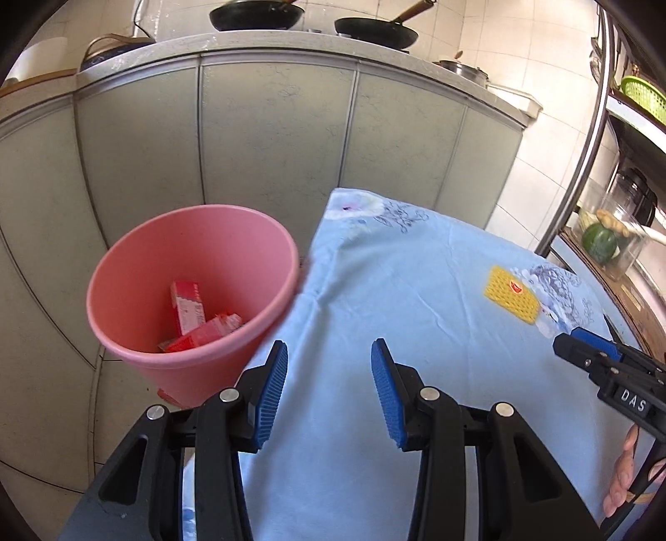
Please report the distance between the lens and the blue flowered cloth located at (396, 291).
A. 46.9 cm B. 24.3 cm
B. 24.3 cm
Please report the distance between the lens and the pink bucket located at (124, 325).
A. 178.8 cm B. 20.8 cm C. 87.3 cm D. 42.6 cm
B. 20.8 cm
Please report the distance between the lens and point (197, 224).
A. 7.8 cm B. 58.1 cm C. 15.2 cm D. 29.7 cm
D. 29.7 cm
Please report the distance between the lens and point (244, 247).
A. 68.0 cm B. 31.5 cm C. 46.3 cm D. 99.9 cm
B. 31.5 cm
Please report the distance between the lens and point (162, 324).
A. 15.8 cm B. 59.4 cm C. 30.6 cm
C. 30.6 cm
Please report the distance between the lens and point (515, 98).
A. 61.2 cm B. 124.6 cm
A. 61.2 cm
